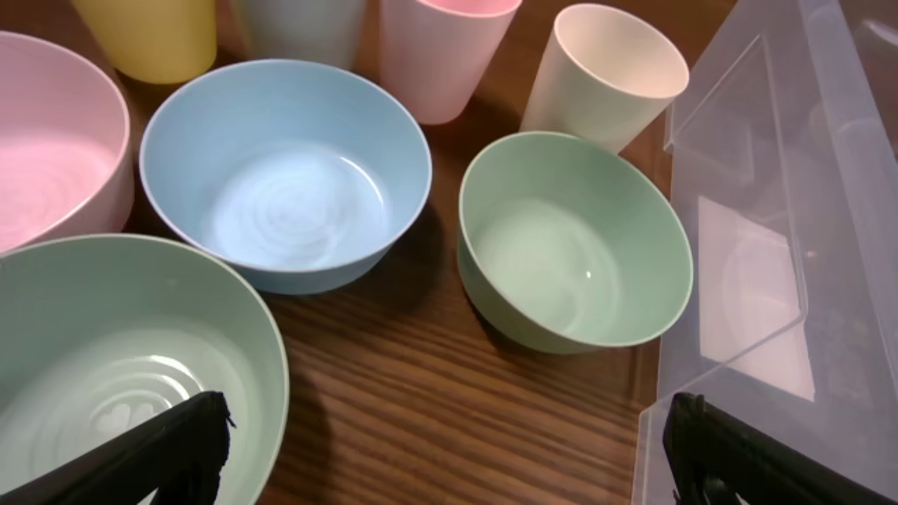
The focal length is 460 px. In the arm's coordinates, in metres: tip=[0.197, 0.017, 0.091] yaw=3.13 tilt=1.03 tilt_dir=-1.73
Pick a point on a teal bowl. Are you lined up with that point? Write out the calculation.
Teal bowl: pixel (575, 257)
Where the gripper would land if lowered vertically: (384, 471)
Offset right in the image: about 0.101 m
Offset up in the image: about 0.115 m
Image right, in the arm's axes = (cos(yaw), sin(yaw)) = (cos(3.13), sin(3.13)) = (-1.000, 0.012)
Image up, in the arm's axes = (-sin(yaw), cos(yaw)) = (-0.012, -1.000)
Move = offset right * image right + offset up * image up = 0.101 * (-1.000, 0.012) + 0.115 * (-0.012, -1.000) = (-0.102, -0.114) m
Target = tip + move = (0.197, 0.017) + (-0.102, -0.114) = (0.095, -0.097) m
Length of the move = sqrt((-0.102)^2 + (-0.114)^2) = 0.153 m
Lined up (within 0.02 m)? 0.153 >= 0.02, so no
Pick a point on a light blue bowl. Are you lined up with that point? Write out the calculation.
Light blue bowl: pixel (285, 153)
Where the gripper would land if lowered vertically: (384, 471)
Offset right in the image: about -0.068 m
Offset up in the image: about 0.156 m
Image right, in the arm's axes = (cos(yaw), sin(yaw)) = (cos(3.13), sin(3.13)) = (-1.000, 0.012)
Image up, in the arm's axes = (-sin(yaw), cos(yaw)) = (-0.012, -1.000)
Move = offset right * image right + offset up * image up = -0.068 * (-1.000, 0.012) + 0.156 * (-0.012, -1.000) = (0.066, -0.157) m
Target = tip + move = (0.197, 0.017) + (0.066, -0.157) = (0.263, -0.140) m
Length of the move = sqrt(0.066^2 + (-0.157)^2) = 0.170 m
Lined up (within 0.02 m)? 0.170 >= 0.02, so no
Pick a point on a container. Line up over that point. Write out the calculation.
Container: pixel (780, 342)
Where the gripper would land if lowered vertically: (384, 471)
Offset right in the image: about 0.110 m
Offset up in the image: about 0.029 m
Image right, in the arm's axes = (cos(yaw), sin(yaw)) = (cos(3.13), sin(3.13)) = (-1.000, 0.012)
Image up, in the arm's axes = (-sin(yaw), cos(yaw)) = (-0.012, -1.000)
Move = offset right * image right + offset up * image up = 0.110 * (-1.000, 0.012) + 0.029 * (-0.012, -1.000) = (-0.110, -0.028) m
Target = tip + move = (0.197, 0.017) + (-0.110, -0.028) = (0.087, -0.011) m
Length of the move = sqrt((-0.110)^2 + (-0.028)^2) = 0.114 m
Lined up to begin with (within 0.02 m)? 0.114 >= 0.02, so no
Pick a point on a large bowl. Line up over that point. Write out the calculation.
Large bowl: pixel (66, 177)
Where the gripper would land if lowered vertically: (384, 471)
Offset right in the image: about -0.160 m
Offset up in the image: about 0.119 m
Image right, in the arm's axes = (cos(yaw), sin(yaw)) = (cos(3.13), sin(3.13)) = (-1.000, 0.012)
Image up, in the arm's axes = (-sin(yaw), cos(yaw)) = (-0.012, -1.000)
Move = offset right * image right + offset up * image up = -0.160 * (-1.000, 0.012) + 0.119 * (-0.012, -1.000) = (0.159, -0.121) m
Target = tip + move = (0.197, 0.017) + (0.159, -0.121) = (0.356, -0.104) m
Length of the move = sqrt(0.159^2 + (-0.121)^2) = 0.200 m
Lined up to begin with (within 0.02 m)? 0.200 >= 0.02, so no
